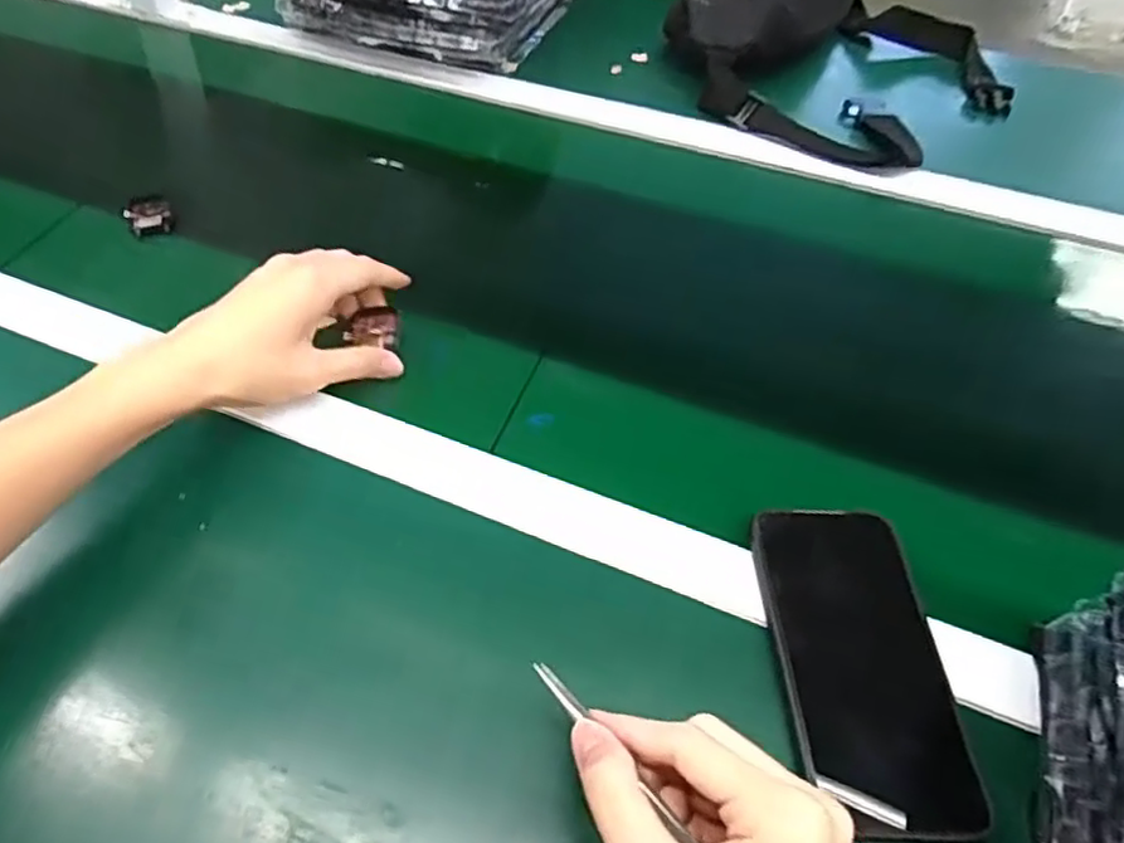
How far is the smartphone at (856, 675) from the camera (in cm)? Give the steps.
Edges: (808, 510), (913, 841)
Actual size parallel to the image plane ≈ 17.2 cm
Size in the image = √((913 − 808)² + (841 − 510)²) = 347 px
Focal length ≈ 750 px
Depth = focal length × actual size ÷ size in the image = 750 × 17.2 ÷ 347 = 37.2 cm
